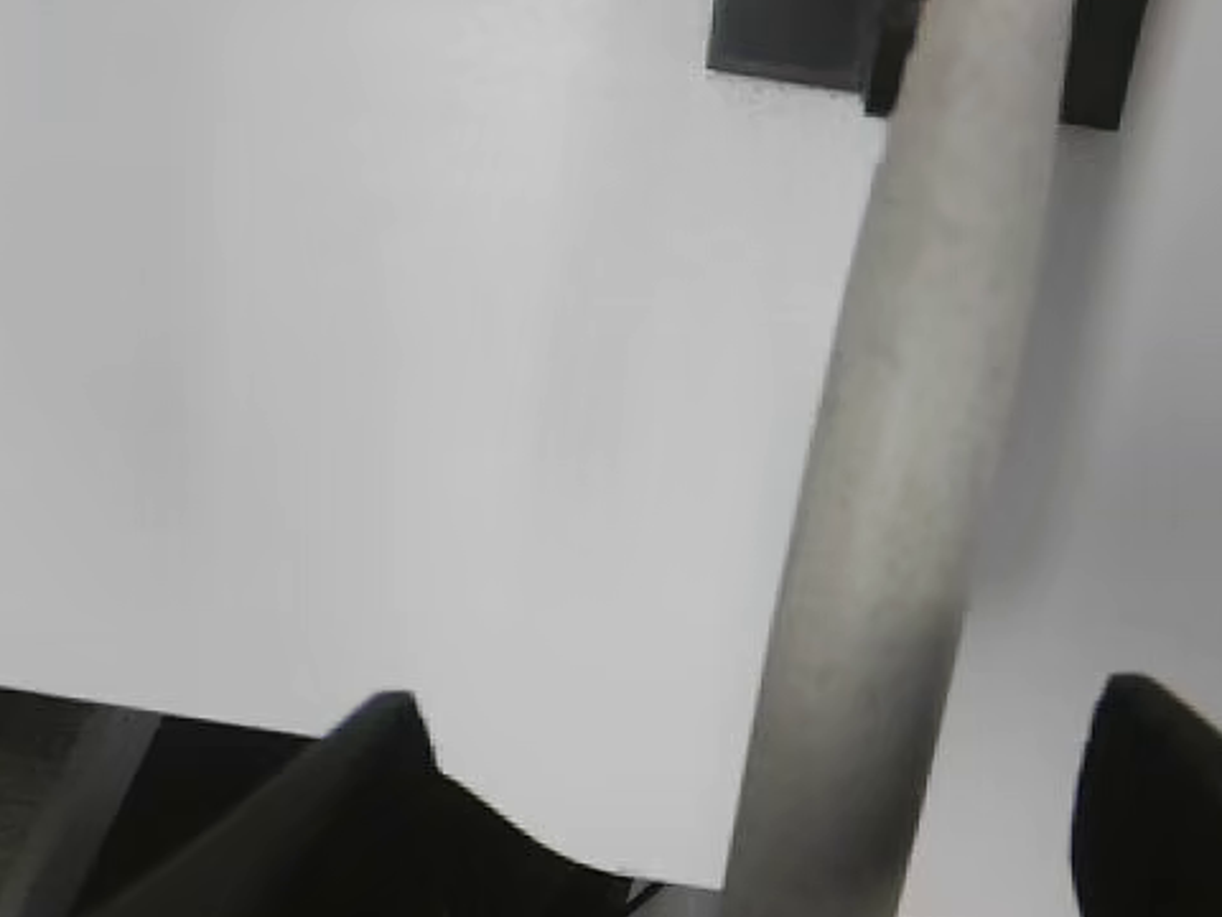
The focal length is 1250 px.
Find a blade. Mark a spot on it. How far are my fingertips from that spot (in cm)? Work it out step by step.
Where the fingertips would meet: at (760, 786), depth ≈ 12.1 cm
Blade: at (884, 523), depth ≈ 11.4 cm
Forward = object depth − fingertip depth = 11.4 − 12.1 = -0.7 cm
Right of the fingertips ≈ 1.1 cm
Down from the fingertips ≈ -2.6 cm
Distance = √(forward² + right² + down²) = √((-0.7)² + 1.1² + (-2.6)²) = 2.9 cm
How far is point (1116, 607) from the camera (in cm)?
27.2
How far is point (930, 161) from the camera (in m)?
0.108
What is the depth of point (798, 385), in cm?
25.8
